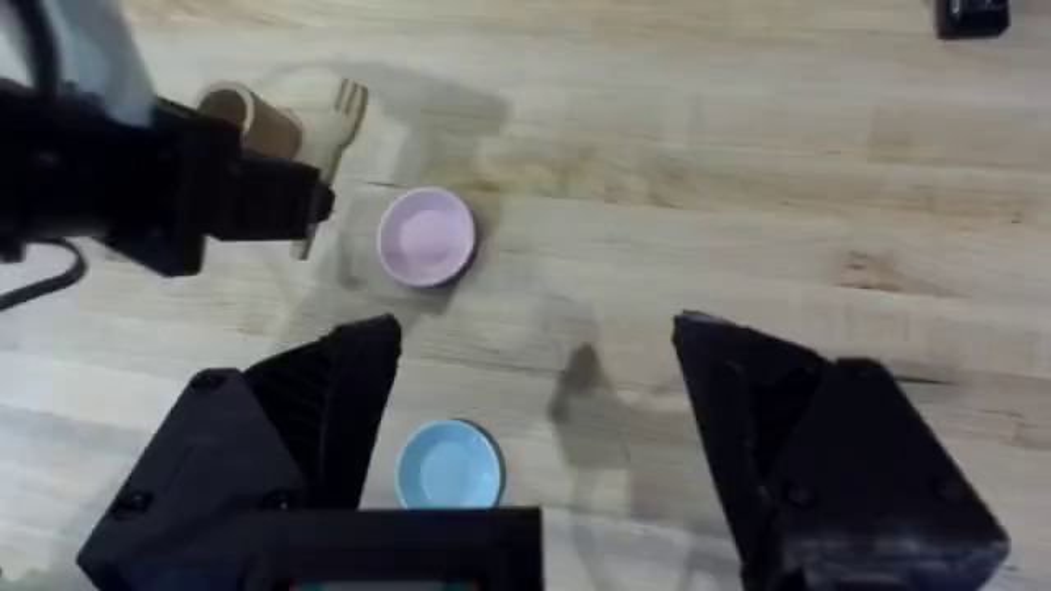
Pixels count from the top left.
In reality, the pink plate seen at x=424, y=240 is 7.9 cm wide.
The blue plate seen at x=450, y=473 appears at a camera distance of 44.0 cm.
